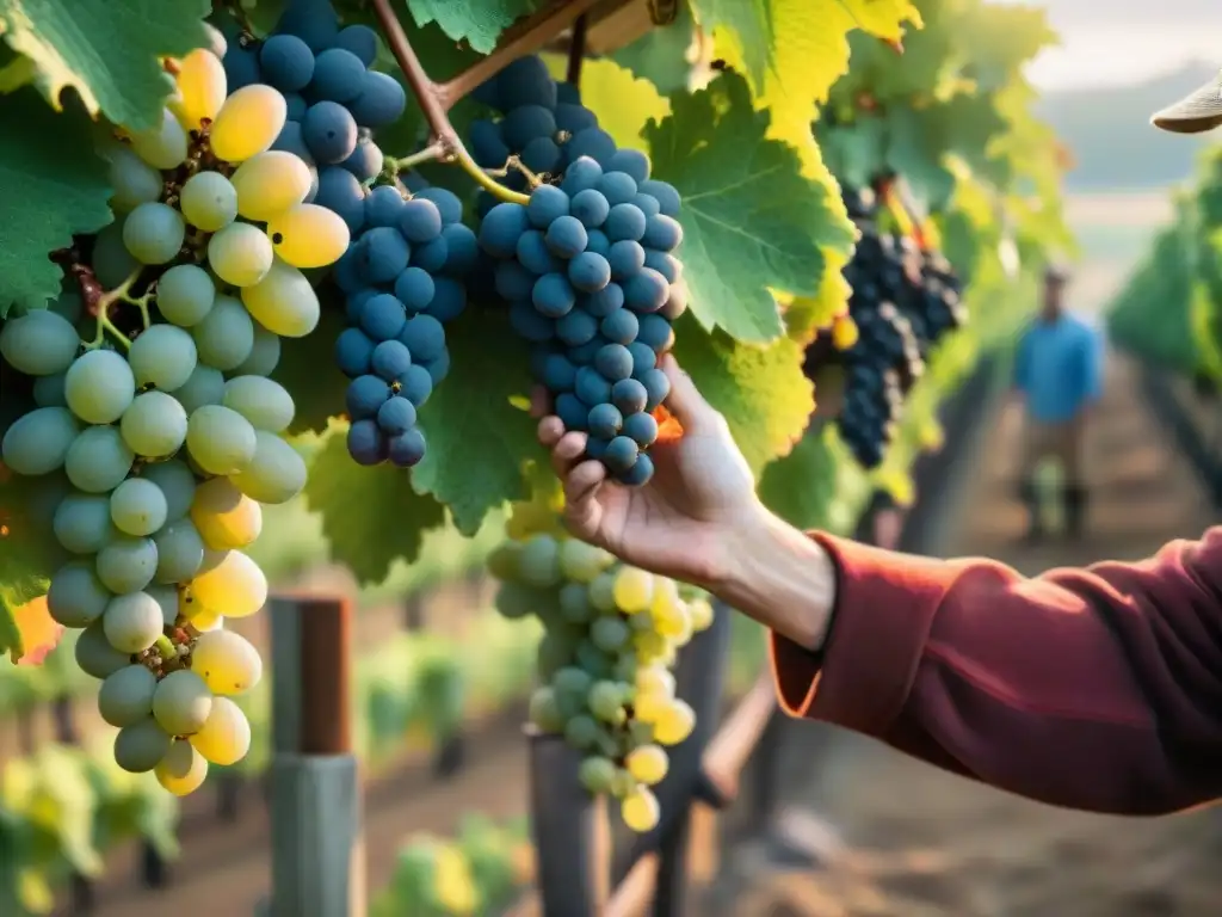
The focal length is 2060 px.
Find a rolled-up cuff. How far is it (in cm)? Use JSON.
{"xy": [864, 640], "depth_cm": 112.9}
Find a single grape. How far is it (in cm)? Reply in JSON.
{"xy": [199, 88], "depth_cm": 74.7}
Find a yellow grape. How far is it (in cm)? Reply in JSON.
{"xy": [309, 237], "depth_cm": 76.2}
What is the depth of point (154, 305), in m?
0.765
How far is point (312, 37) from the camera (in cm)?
79.6
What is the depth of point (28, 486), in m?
0.760
